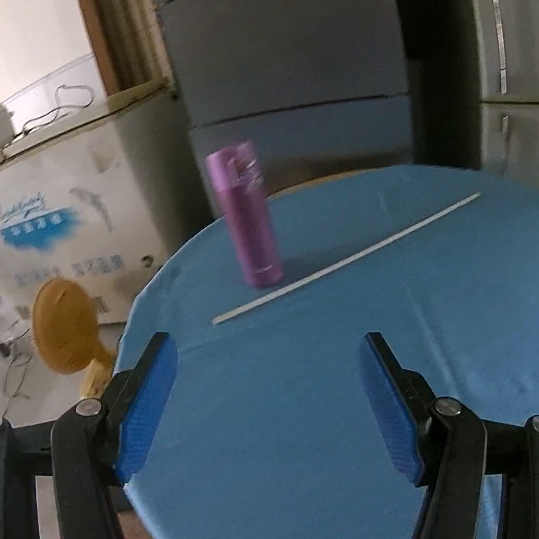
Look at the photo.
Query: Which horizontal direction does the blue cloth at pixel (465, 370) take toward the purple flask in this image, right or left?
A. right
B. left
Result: B.
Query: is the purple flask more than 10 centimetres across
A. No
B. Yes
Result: A.
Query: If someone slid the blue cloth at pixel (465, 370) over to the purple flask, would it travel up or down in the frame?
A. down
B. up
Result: B.
